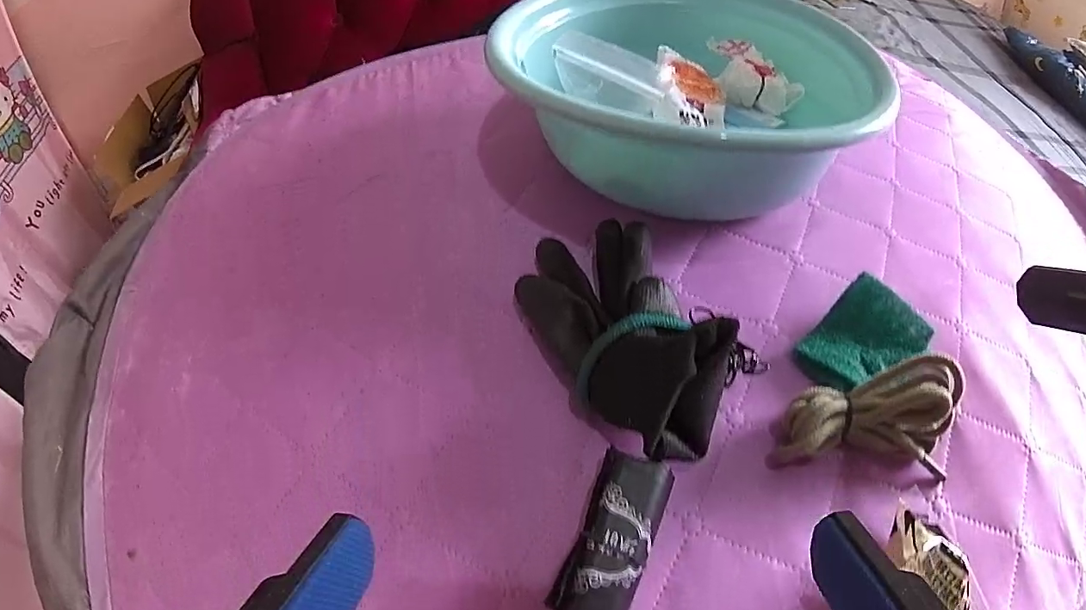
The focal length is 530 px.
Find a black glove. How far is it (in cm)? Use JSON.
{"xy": [651, 371], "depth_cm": 20.9}
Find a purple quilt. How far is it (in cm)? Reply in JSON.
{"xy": [321, 343], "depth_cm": 27.2}
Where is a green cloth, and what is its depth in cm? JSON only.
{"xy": [866, 332], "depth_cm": 26.3}
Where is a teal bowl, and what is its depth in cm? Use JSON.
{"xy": [690, 173], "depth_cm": 26.0}
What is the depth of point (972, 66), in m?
0.994
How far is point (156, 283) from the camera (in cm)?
29.5
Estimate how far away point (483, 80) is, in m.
0.423
